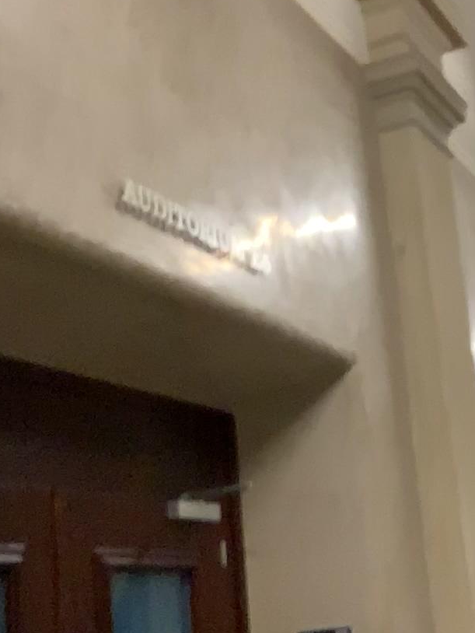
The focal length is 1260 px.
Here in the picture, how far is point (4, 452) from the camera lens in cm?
383

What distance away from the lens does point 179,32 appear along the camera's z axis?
420 cm

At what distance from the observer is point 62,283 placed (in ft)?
11.6

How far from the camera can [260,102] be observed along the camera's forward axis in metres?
4.81

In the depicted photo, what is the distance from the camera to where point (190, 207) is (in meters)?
4.04

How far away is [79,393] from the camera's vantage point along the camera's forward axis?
13.9 feet

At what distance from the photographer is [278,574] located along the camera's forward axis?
4.87 m

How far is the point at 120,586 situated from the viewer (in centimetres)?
417

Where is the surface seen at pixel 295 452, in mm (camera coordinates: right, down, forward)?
(231, 536, 4981)

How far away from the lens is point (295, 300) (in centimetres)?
469
